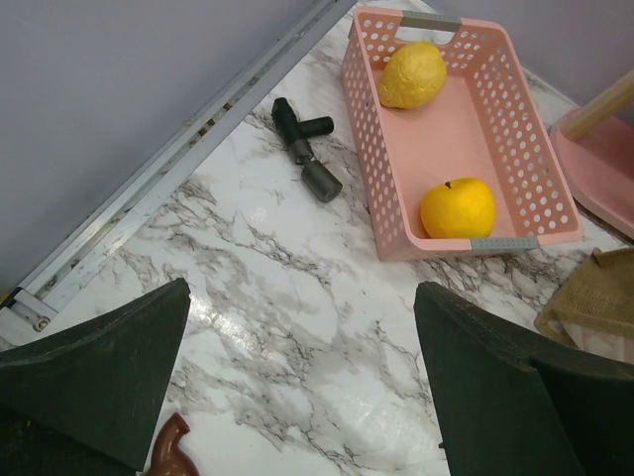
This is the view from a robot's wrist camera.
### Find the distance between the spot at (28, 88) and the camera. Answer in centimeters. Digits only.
25.1

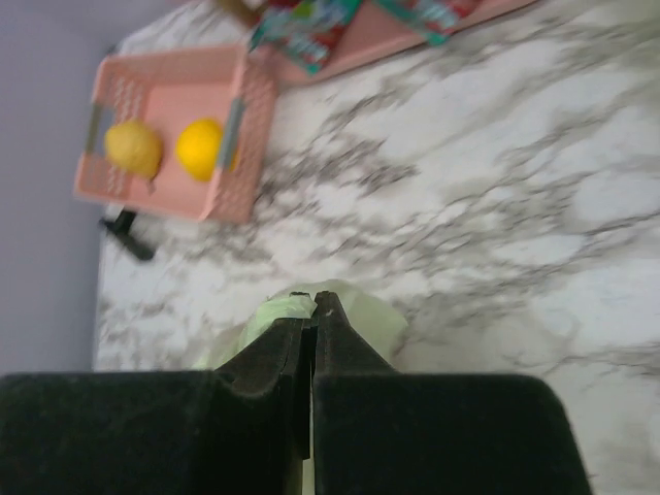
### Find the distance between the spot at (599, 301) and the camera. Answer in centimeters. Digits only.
33.0

